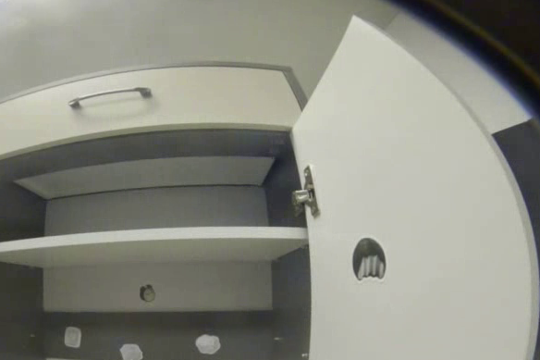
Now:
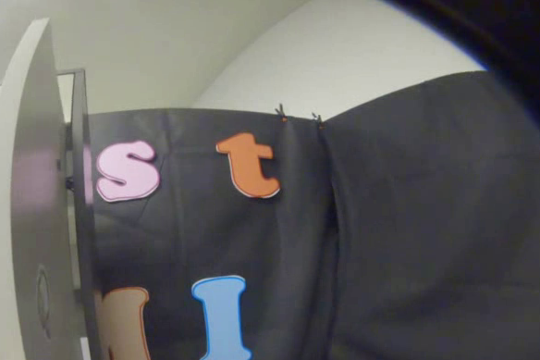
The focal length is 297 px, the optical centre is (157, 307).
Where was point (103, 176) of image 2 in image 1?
hidden
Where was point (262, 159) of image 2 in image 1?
hidden
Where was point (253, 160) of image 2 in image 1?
hidden
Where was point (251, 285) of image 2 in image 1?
hidden
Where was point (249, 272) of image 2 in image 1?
hidden
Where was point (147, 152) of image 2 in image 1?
hidden
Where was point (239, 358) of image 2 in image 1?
out of view
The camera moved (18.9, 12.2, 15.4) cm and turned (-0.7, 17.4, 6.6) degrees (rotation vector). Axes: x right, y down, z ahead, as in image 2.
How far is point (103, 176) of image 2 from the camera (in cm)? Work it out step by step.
Match in image 1: hidden, so can't triangulate
Depth by eye ≈ 78.0 cm
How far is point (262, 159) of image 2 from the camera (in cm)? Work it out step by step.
Match in image 1: hidden, so can't triangulate
Depth by eye ≈ 74.9 cm
